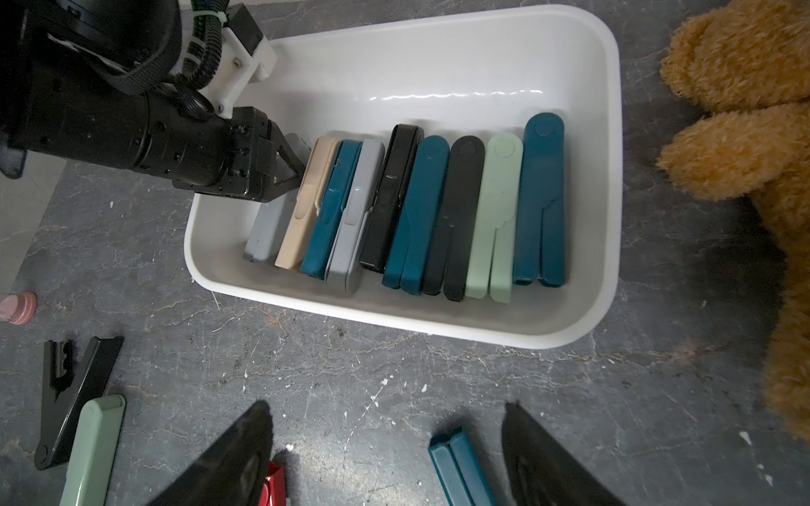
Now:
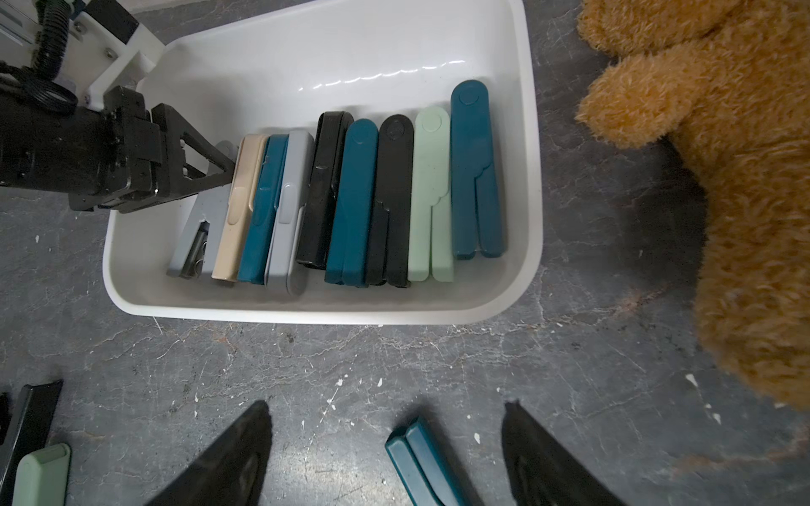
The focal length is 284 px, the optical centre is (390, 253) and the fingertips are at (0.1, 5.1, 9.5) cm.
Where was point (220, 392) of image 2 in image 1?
[269, 372]
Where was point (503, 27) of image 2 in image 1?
[593, 68]
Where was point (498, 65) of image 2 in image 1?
[578, 101]
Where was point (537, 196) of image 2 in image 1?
[616, 238]
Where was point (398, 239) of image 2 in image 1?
[459, 255]
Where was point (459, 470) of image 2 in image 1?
[495, 485]
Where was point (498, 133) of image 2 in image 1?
[570, 167]
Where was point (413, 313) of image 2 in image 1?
[464, 328]
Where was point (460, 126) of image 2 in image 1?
[533, 156]
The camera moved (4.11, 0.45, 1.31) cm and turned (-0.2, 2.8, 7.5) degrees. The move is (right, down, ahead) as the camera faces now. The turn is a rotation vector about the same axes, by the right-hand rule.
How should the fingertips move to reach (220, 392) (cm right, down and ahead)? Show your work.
Match in image 1: (269, 372)
Lens distortion: small
Without the rotation = (269, 372) rotated by (0.2, -2.8, -7.5) degrees = (270, 389)
Parallax in x = 270 - 220 = 50 px
Pixels from centre = 270 - 390 = -120 px
Depth = (focal length · move right - pixels from centre · move ahead) / parallax = (284 · 4.11 - (-120) · 1.31) / 50 = (1167.24 - (-157.2)) / 50 = 1324.44 / 50 = 26.5 cm
Right of the camera ≈ -15.7 cm
Down from the camera ≈ 12.1 cm
Offset = (right, down, depth) - fingertips = (-15.7, 12.1, 26.5) - (0.1, 5.1, 9.5) = (-15.8, 7.0, 17.0) cm
Between the fingers? no
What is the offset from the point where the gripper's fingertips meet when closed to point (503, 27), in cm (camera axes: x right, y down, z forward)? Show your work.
Match in image 1: (593, 68)
Lens distortion: small
Without the rotation = (593, 68) rotated by (0.2, -2.8, -7.5) degrees = (548, 49)
Parallax in x = 548 - 503 = 45 px
Pixels from centre = 548 - 390 = 158 px
Depth = (focal length · move right - pixels from centre · move ahead) / parallax = (284 · 4.11 - 158 · 1.31) / 45 = (1167.24 - 206.98) / 45 = 960.26 / 45 = 21.3 cm
Right of the camera ≈ 8.6 cm
Down from the camera ≈ -15.9 cm
Offset = (right, down, depth) - fingertips = (8.6, -15.9, 21.3) - (0.1, 5.1, 9.5) = (8.5, -21.0, 11.8) cm
Between the fingers? no
